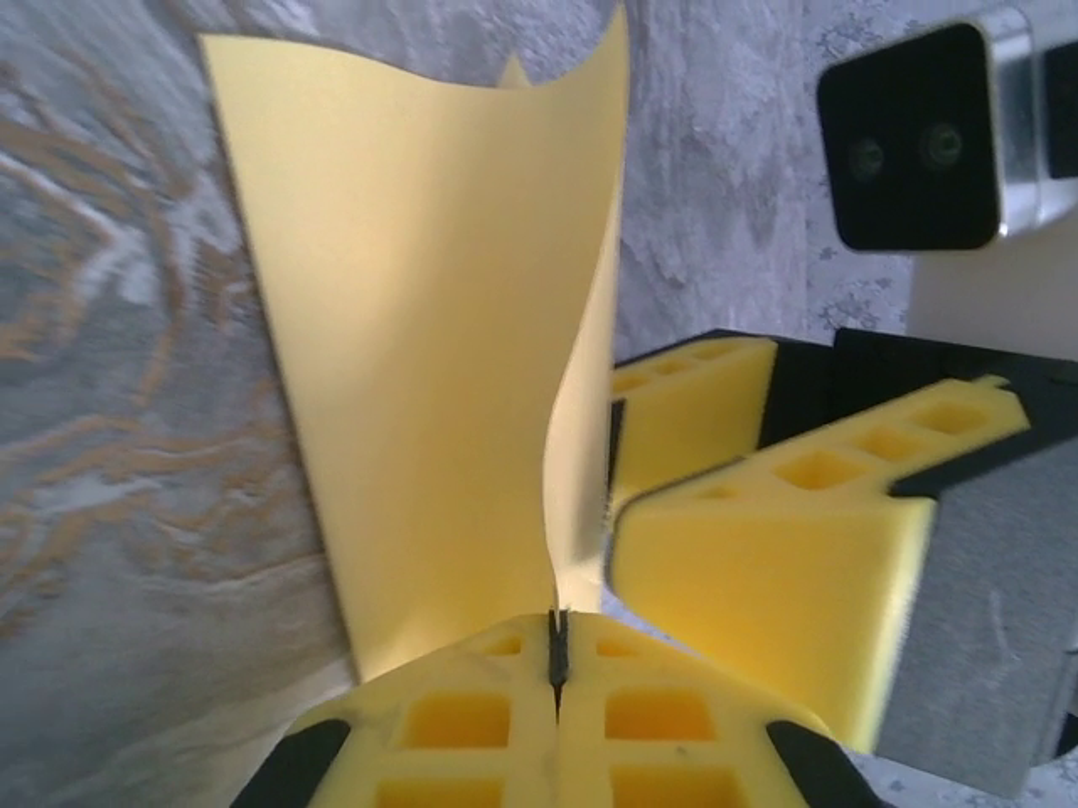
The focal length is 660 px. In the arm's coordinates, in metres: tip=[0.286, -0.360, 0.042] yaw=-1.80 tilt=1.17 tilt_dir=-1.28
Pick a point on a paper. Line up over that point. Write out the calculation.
Paper: at (432, 219)
Going straight down, the gripper lands at: (456, 636)
Gap right in the picture ~ -0.006 m
Gap up in the picture ~ 0.063 m
Picture right, in the arm's axes = (cos(yaw), sin(yaw)) = (cos(-1.80), sin(-1.80)) = (-0.227, -0.974)
Picture up, in the arm's axes = (-sin(yaw), cos(yaw)) = (0.974, -0.227)
Move = gap right * picture right + gap up * picture up = -0.006 * (-0.227, -0.974) + 0.063 * (0.974, -0.227) = (0.063, -0.008) m
New position = tip + move = (0.286, -0.360) + (0.063, -0.008) = (0.349, -0.368) m
Length of the move = sqrt(0.063**2 + (-0.008)**2) = 0.064 m
Lined up to begin with (within 0.02 m)? 0.064 >= 0.02, so no
